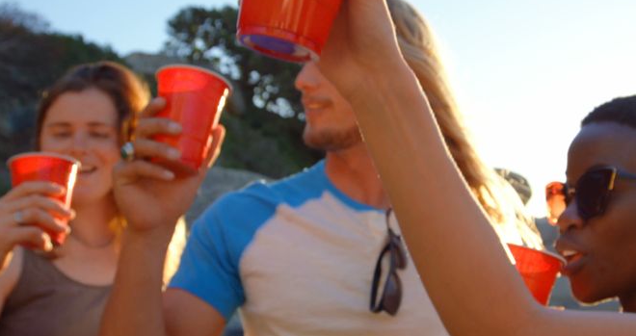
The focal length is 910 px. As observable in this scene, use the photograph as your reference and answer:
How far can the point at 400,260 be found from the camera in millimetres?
2995

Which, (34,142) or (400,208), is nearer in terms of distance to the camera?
(400,208)

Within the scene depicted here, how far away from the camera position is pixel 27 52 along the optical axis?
27.4m

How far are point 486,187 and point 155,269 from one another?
124cm

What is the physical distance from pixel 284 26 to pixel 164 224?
1.18 meters

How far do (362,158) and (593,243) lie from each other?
0.94 m

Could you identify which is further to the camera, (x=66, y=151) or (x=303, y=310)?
(x=66, y=151)

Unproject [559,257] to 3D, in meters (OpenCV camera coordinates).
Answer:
(0.70, 0.26, 2.60)

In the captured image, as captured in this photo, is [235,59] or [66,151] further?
[235,59]

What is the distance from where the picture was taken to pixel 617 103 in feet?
9.57

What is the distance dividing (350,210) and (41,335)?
3.70ft

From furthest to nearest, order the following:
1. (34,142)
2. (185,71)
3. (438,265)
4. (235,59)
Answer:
(235,59), (34,142), (185,71), (438,265)

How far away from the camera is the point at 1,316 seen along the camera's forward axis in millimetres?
3257

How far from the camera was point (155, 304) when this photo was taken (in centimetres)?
264

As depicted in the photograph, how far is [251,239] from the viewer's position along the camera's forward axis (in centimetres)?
305

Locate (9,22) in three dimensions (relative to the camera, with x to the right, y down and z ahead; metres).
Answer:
(-9.13, -4.33, 27.86)

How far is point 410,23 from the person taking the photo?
3.30m

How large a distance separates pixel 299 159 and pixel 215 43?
6.25 meters

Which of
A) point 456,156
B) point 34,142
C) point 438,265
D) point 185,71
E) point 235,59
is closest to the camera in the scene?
point 438,265

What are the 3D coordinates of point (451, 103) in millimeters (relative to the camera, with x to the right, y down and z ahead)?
(480, -232, 3259)

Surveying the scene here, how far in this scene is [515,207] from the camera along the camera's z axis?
340cm

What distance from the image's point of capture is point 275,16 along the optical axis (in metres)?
1.56

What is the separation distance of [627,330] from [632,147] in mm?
1256
